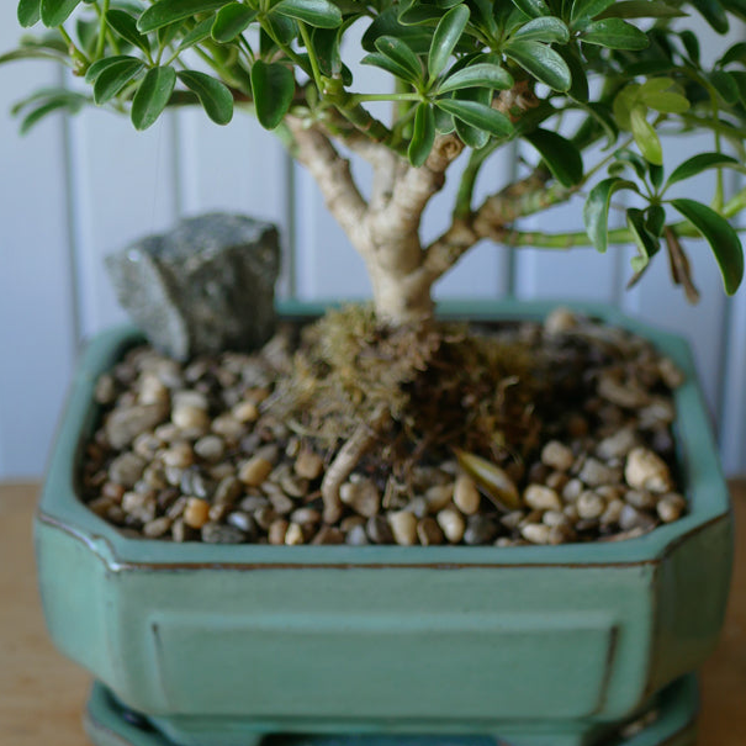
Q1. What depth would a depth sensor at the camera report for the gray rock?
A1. Maybe 26.2 inches.

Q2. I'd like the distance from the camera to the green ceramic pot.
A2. About 22.3 inches.

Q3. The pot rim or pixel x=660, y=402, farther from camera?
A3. It's pixel x=660, y=402.

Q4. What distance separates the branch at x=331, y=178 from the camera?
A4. Maybe 24.1 inches.

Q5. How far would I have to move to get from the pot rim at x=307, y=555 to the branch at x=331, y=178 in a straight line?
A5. About 4.8 inches apart.

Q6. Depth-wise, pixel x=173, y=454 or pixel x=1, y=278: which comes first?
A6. Should be pixel x=173, y=454.

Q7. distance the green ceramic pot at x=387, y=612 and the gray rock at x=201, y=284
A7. They're about 5.9 inches apart.

